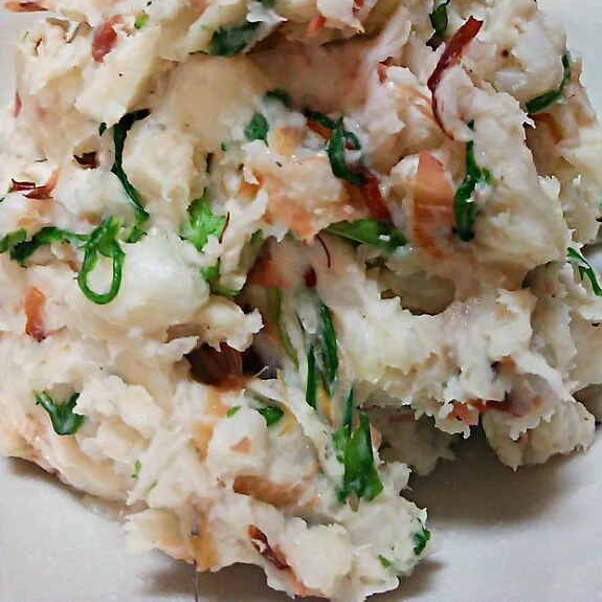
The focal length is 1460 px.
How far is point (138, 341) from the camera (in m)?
0.245
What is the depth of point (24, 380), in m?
0.255
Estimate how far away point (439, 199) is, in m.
0.249
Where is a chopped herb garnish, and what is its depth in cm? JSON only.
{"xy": [121, 174], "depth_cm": 25.6}
